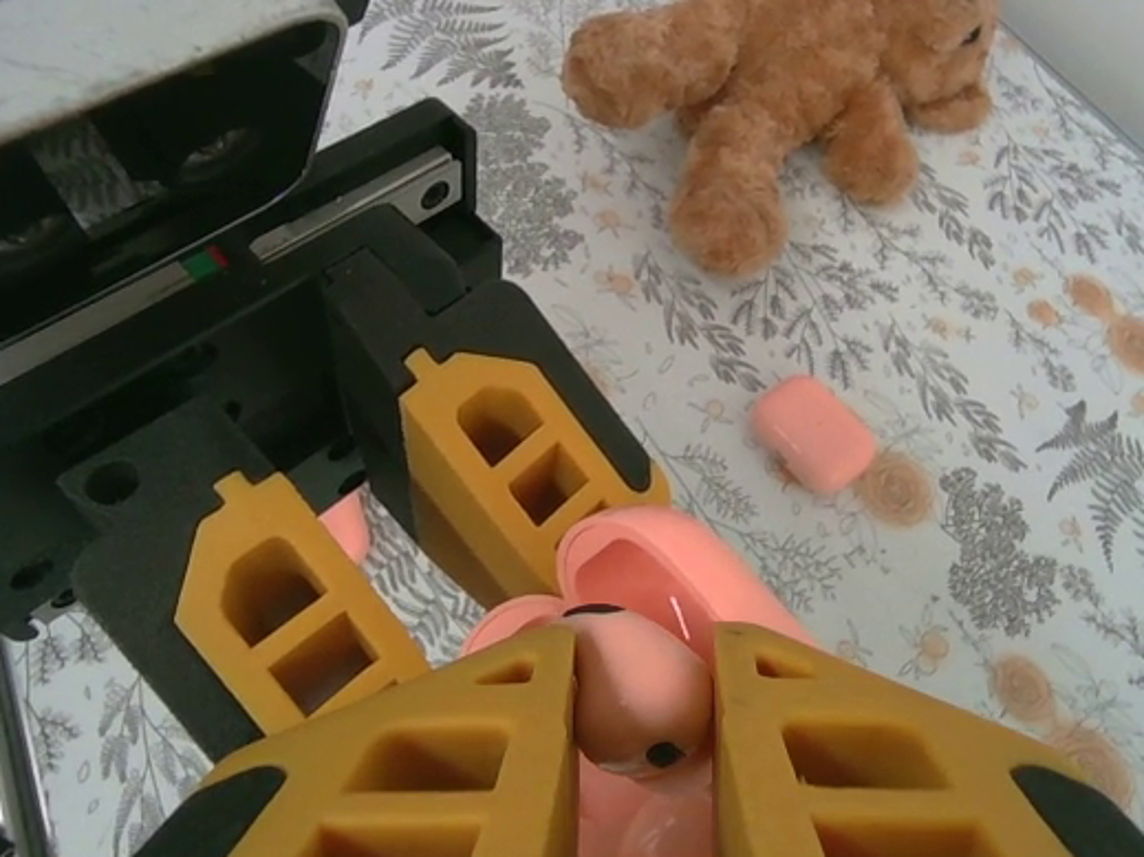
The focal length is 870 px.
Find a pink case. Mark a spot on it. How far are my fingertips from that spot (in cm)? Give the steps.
Where the fingertips would meet: at (644, 671), depth ≈ 9.4 cm
Pink case: at (821, 439), depth ≈ 42.5 cm
Ahead = object depth - fingertip depth = 42.5 - 9.4 = 33.1 cm
Right of the fingertips ≈ 8.8 cm
Down from the fingertips ≈ 0.7 cm
Straight-line distance = √(ahead² + right² + down²) = √(33.1² + 8.8² + 0.7²) = 34.3 cm
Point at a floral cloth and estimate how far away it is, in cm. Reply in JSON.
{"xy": [1085, 549], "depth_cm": 43.4}
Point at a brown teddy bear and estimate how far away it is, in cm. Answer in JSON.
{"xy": [785, 58], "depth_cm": 50.2}
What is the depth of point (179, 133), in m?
0.09
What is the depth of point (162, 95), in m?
0.08
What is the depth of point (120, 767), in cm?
33.0
